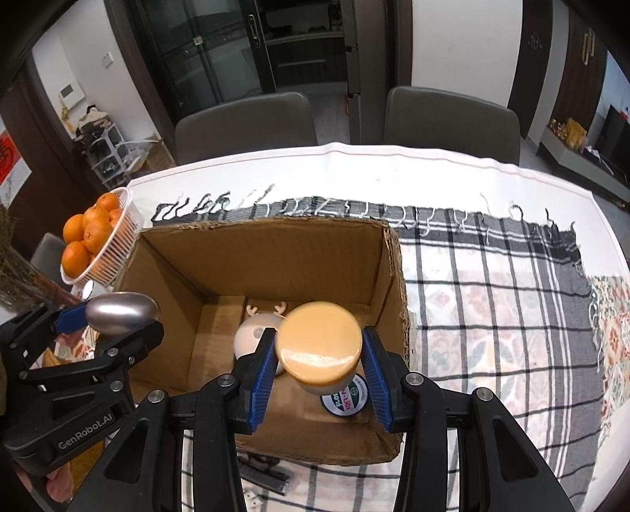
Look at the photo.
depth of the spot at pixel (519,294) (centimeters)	25.7
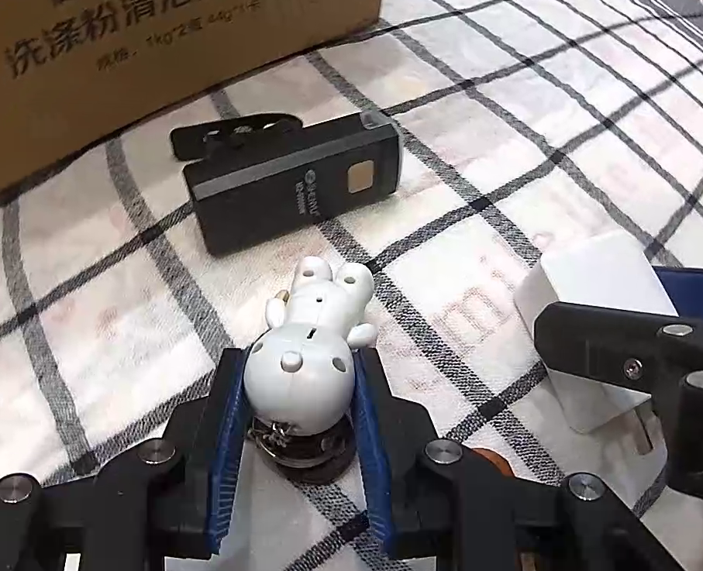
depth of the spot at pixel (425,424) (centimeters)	9.3
